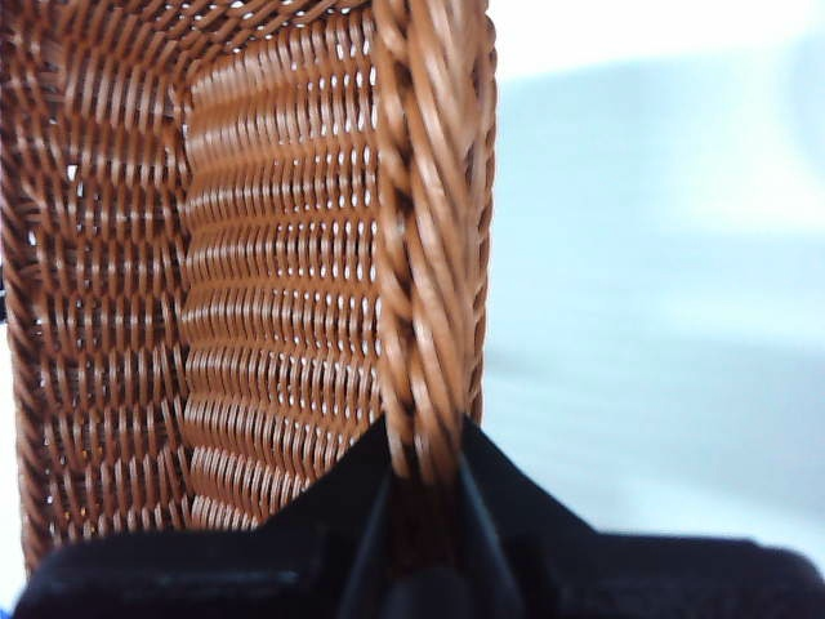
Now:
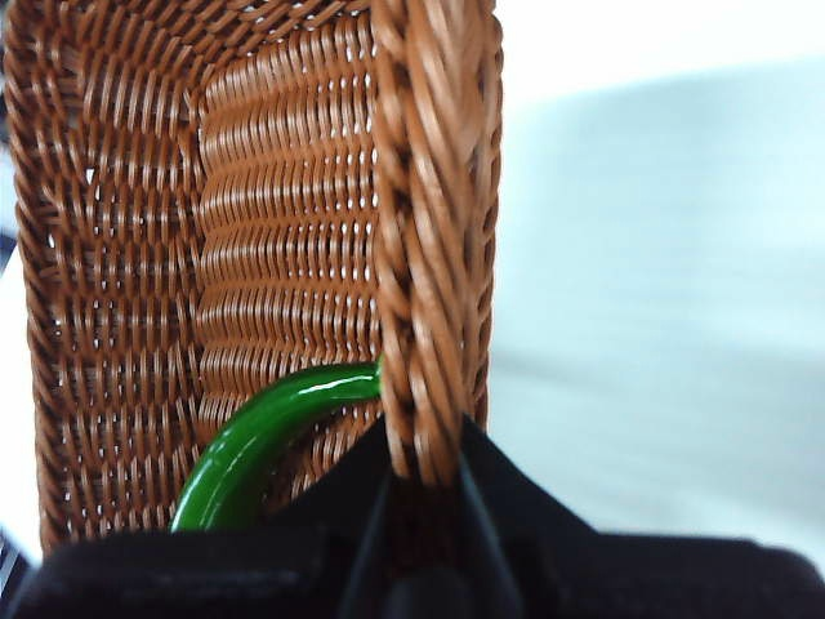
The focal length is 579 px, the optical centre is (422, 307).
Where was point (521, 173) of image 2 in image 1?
hidden
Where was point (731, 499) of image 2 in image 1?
[595, 411]
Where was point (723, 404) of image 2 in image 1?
[590, 328]
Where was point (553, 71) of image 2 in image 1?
hidden
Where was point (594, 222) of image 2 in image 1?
hidden
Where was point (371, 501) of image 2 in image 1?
on the gripper
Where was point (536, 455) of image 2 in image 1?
hidden
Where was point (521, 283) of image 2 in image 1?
hidden
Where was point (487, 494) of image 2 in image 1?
on the gripper
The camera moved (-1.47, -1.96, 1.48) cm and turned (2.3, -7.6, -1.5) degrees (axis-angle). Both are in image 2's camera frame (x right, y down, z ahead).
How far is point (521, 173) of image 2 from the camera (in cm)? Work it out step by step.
In image 1: hidden, so can't triangulate
Depth: about 38.3 cm
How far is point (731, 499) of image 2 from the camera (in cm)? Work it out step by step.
In image 1: (595, 411)
Lens distortion: small
Corrected for the turn = (595, 411) rotated by (-2.3, 7.6, 1.5) degrees = (681, 447)
Parallax in y = 447 - 499 = -52 px
Pixels from centre = 447 - 307 = 140 px
Depth = (focal length * move down - pixels from centre * move ahead) / parallax = (579 * (-1.96) - 140 * 1.48) / (-52) = (-1134.84 - 207.2) / (-52) = -1342.04 / (-52) = 25.8 cm
